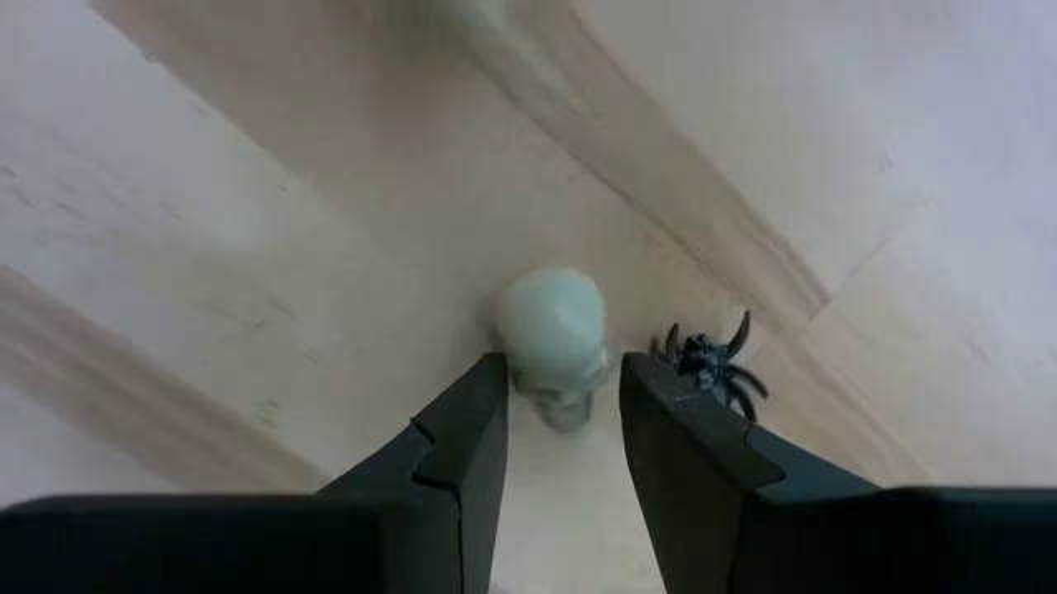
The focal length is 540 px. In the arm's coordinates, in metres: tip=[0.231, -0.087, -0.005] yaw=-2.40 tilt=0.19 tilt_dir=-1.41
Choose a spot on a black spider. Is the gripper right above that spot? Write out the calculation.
Black spider: pixel (714, 363)
Going straight down, the gripper lands at: (577, 384)
Gap right in the picture ≈ 0.030 m
Gap up in the picture ≈ 0.003 m
Picture right, in the arm's axes = (cos(yaw), sin(yaw)) = (cos(-2.40), sin(-2.40)) = (-0.737, -0.675)
Picture up, in the arm's axes = (-sin(yaw), cos(yaw)) = (0.675, -0.737)
Move = gap right × picture right + gap up × picture up = 0.030 × (-0.737, -0.675) + 0.003 × (0.675, -0.737) = (-0.020, -0.022) m
New position = tip + move = (0.231, -0.087) + (-0.020, -0.022) = (0.211, -0.109) m
Distance to move = √((-0.020)² + (-0.022)²) = 0.030 m
Lined up (within 0.02 m)? 0.030 ≥ 0.02, so no
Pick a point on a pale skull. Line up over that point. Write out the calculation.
Pale skull: pixel (555, 340)
Going straight down, the gripper lands at: (577, 384)
Gap right in the picture ≈ -0.005 m
Gap up in the picture ≈ 0.010 m
Picture right, in the arm's axes = (cos(yaw), sin(yaw)) = (cos(-2.40), sin(-2.40)) = (-0.737, -0.675)
Picture up, in the arm's axes = (-sin(yaw), cos(yaw)) = (0.675, -0.737)
Move = gap right × picture right + gap up × picture up = -0.005 × (-0.737, -0.675) + 0.010 × (0.675, -0.737) = (0.010, -0.004) m
New position = tip + move = (0.231, -0.087) + (0.010, -0.004) = (0.241, -0.091) m
Distance to move = √(0.010² + (-0.004)²) = 0.011 m
Lined up to begin with (within 0.02 m)? 0.011 < 0.02, so yes
